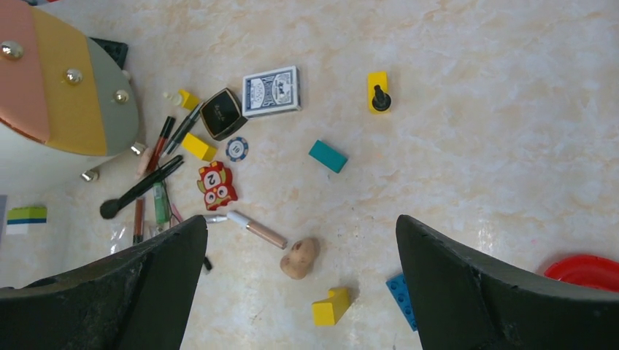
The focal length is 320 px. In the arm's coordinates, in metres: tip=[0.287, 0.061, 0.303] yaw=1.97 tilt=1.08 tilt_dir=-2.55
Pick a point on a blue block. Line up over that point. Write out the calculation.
Blue block: at (325, 154)
Spot straight below the gripper: (376, 230)
Offset right in the picture ≈ -0.064 m
Offset up in the picture ≈ 0.104 m
Picture right, in the arm's axes = (cos(yaw), sin(yaw)) = (cos(1.97), sin(1.97)) = (-0.389, 0.921)
Picture up, in the arm's axes = (-sin(yaw), cos(yaw)) = (-0.921, -0.389)
Move = offset right · picture right + offset up · picture up = -0.064 · (-0.389, 0.921) + 0.104 · (-0.921, -0.389) = (-0.071, -0.099) m
Target = tip + move = (0.287, 0.061) + (-0.071, -0.099) = (0.216, -0.038) m
Length of the move = √((-0.071)² + (-0.099)²) = 0.122 m
Lined up before the move (within 0.02 m)? 0.122 ≥ 0.02, so no
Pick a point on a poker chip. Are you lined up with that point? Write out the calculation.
Poker chip: at (237, 149)
Spot straight below the gripper: (376, 230)
Offset right in the picture ≈ -0.212 m
Offset up in the picture ≈ 0.126 m
Picture right, in the arm's axes = (cos(yaw), sin(yaw)) = (cos(1.97), sin(1.97)) = (-0.389, 0.921)
Picture up, in the arm's axes = (-sin(yaw), cos(yaw)) = (-0.921, -0.389)
Move = offset right · picture right + offset up · picture up = -0.212 · (-0.389, 0.921) + 0.126 · (-0.921, -0.389) = (-0.034, -0.244) m
Target = tip + move = (0.287, 0.061) + (-0.034, -0.244) = (0.253, -0.183) m
Length of the move = √((-0.034)² + (-0.244)²) = 0.246 m
Lined up (within 0.02 m)? 0.246 ≥ 0.02, so no
